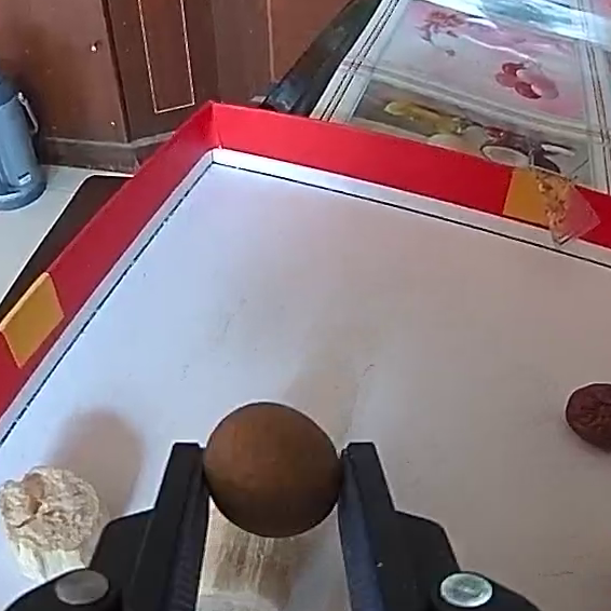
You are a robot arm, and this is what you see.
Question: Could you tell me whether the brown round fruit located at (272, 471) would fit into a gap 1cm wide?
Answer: nope

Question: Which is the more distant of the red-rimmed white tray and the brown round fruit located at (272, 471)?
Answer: That would be the red-rimmed white tray.

